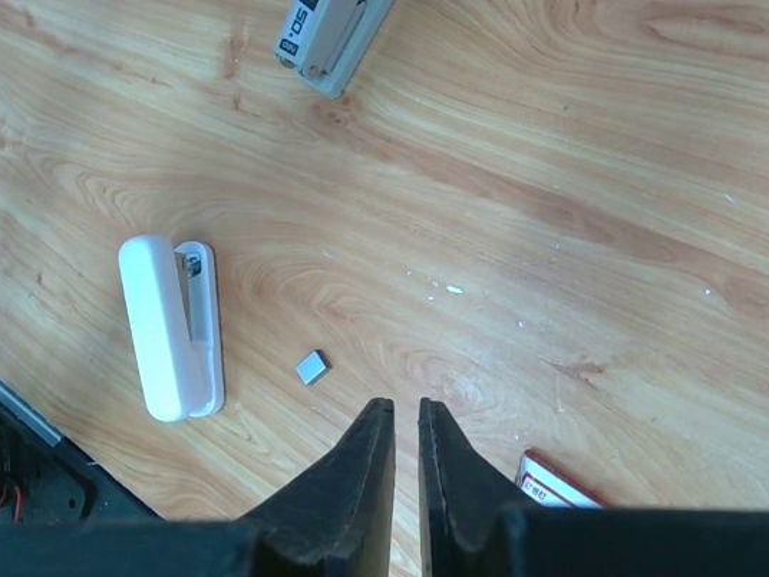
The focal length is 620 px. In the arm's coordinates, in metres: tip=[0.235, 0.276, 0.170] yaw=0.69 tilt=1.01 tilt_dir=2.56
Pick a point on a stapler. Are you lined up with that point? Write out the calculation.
Stapler: pixel (329, 29)
Going straight down, the gripper lands at: (538, 398)
Offset right in the image ≈ -0.095 m
Offset up in the image ≈ 0.188 m
Image right, in the arm's axes = (cos(yaw), sin(yaw)) = (cos(0.69), sin(0.69)) = (0.771, 0.637)
Image up, in the arm's axes = (-sin(yaw), cos(yaw)) = (-0.637, 0.771)
Move = offset right × image right + offset up × image up = -0.095 × (0.771, 0.637) + 0.188 × (-0.637, 0.771) = (-0.193, 0.084) m
Goal = tip + move = (0.235, 0.276) + (-0.193, 0.084) = (0.042, 0.360) m
Distance to move = √((-0.193)² + 0.084²) = 0.210 m
Lined up (within 0.02 m)? 0.210 ≥ 0.02, so no
